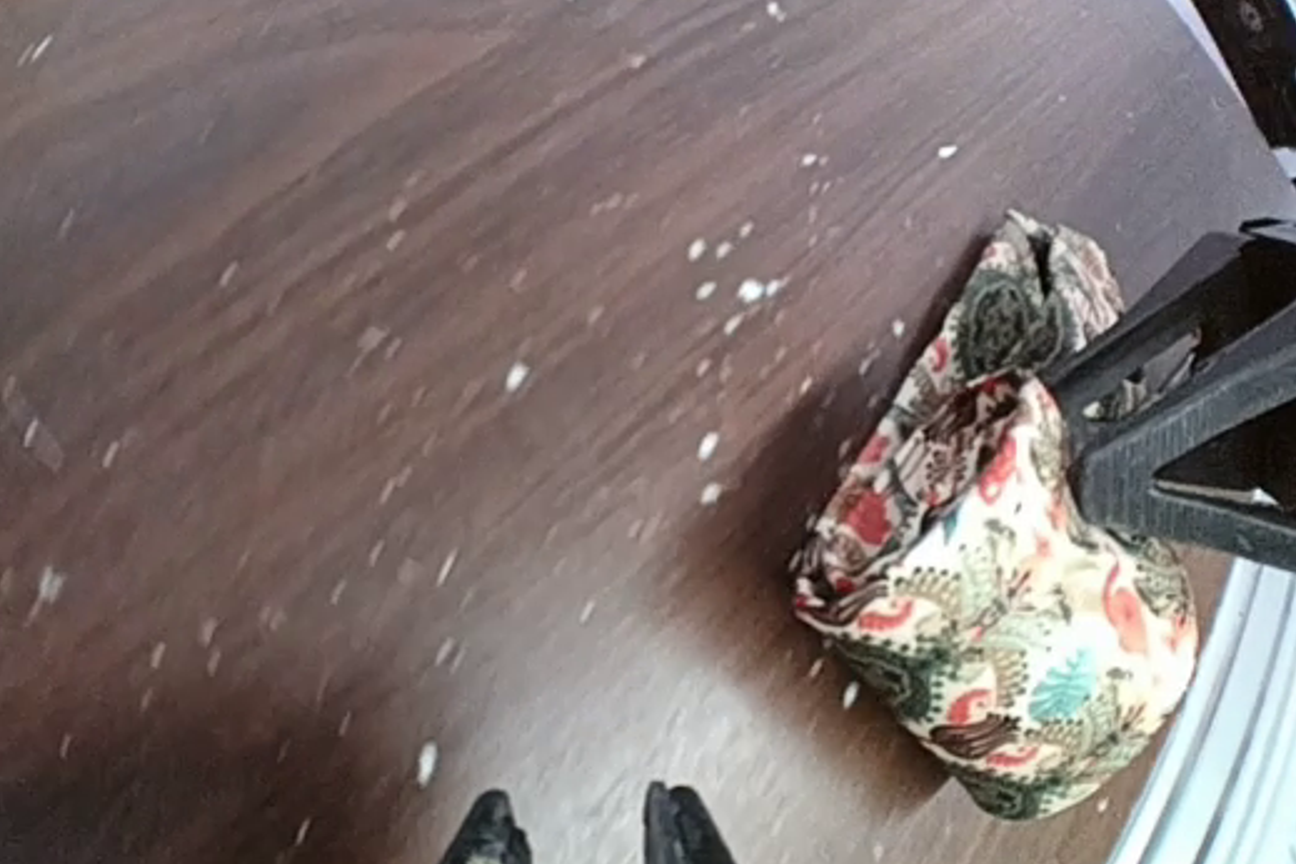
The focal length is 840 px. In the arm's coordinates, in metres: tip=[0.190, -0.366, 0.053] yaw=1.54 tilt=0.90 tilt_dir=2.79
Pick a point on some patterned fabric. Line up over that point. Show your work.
Patterned fabric: at (1025, 635)
Going straight down, the gripper lands at: (495, 794)
Gap right in the image ~ 0.089 m
Gap up in the image ~ 0.024 m
Image right, in the arm's axes = (cos(yaw), sin(yaw)) = (cos(1.54), sin(1.54)) = (0.031, 1.000)
Image up, in the arm's axes = (-sin(yaw), cos(yaw)) = (-1.000, 0.031)
Move = gap right * image right + gap up * image up = 0.089 * (0.031, 1.000) + 0.024 * (-1.000, 0.031) = (-0.021, 0.090) m
Target = tip + move = (0.190, -0.366) + (-0.021, 0.090) = (0.169, -0.276) m
Length of the move = sqrt((-0.021)**2 + 0.090**2) = 0.092 m
Lined up before the move (within 0.02 m)? 0.092 >= 0.02, so no
